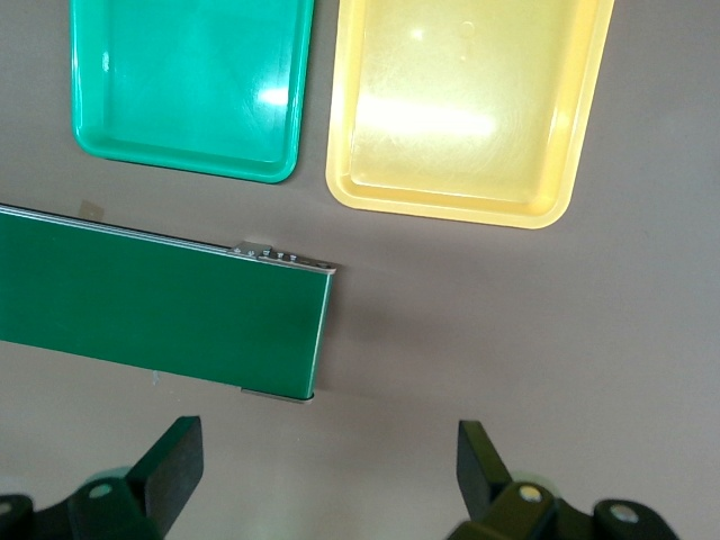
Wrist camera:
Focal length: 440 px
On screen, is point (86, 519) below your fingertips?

Yep.

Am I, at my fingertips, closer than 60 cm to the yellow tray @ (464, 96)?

Yep.

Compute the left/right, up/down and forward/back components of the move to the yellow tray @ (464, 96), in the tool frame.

12.4 cm to the right, 21.3 cm up, 33.2 cm forward.

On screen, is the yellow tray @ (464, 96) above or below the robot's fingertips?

Above.

